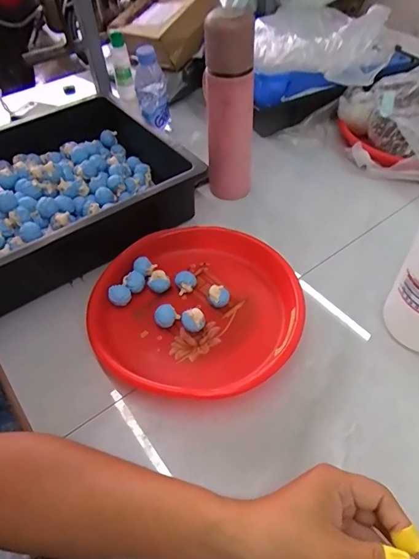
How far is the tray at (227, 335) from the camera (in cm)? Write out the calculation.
Endpoints: (86, 312), (304, 312)
Physical size ≈ 27.5 cm
Apparent size = 304 - 86 = 218 px
Focal length ≈ 410 px
Distance = focal length · physical size / apparent size = 410 · 27.5 / 218 = 51.7 cm
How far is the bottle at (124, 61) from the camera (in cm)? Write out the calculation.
Endpoints: (114, 29), (128, 100)
Physical size ≈ 14.9 cm
Apparent size = √((128 - 114)² + (100 - 29)²) = 72 px
Distance = focal length · physical size / apparent size = 410 · 14.9 / 72 = 84.8 cm
